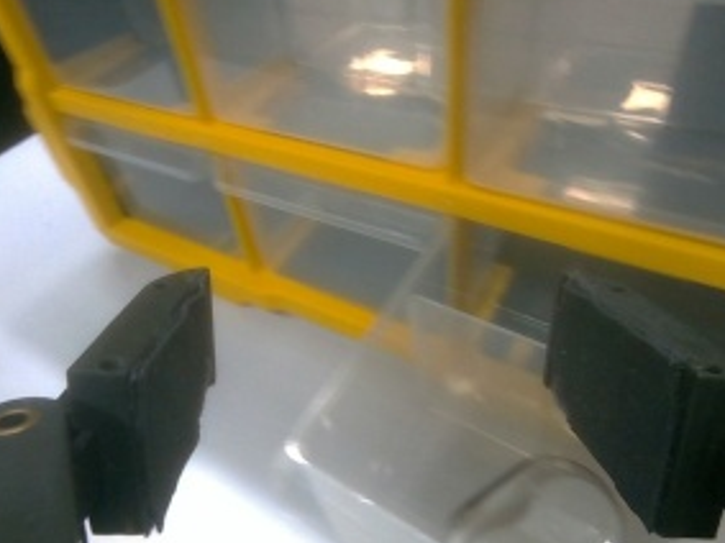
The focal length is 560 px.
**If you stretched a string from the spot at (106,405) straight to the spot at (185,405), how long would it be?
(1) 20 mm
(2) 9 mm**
1

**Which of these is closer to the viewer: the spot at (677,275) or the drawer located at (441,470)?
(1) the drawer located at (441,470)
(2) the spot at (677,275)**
2

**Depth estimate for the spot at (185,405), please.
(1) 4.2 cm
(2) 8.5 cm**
2

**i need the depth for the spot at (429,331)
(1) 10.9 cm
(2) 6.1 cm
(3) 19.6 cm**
3

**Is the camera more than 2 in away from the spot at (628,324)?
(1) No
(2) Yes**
2

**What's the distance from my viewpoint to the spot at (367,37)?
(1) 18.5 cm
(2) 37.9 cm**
1

